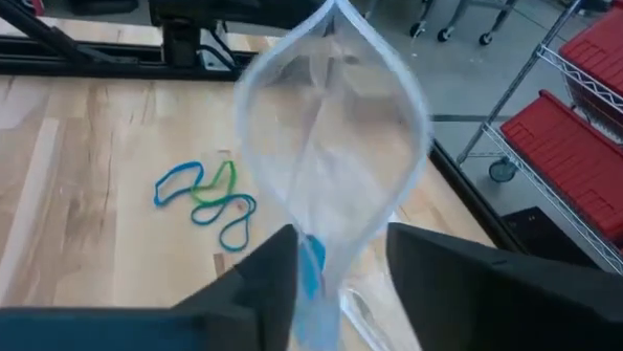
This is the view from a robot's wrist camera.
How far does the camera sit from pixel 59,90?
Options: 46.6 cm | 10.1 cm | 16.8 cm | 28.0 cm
46.6 cm
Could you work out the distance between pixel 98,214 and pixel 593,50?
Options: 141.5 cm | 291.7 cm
141.5 cm
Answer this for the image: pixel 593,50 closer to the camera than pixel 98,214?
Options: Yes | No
No
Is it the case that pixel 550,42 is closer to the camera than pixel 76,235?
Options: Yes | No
No
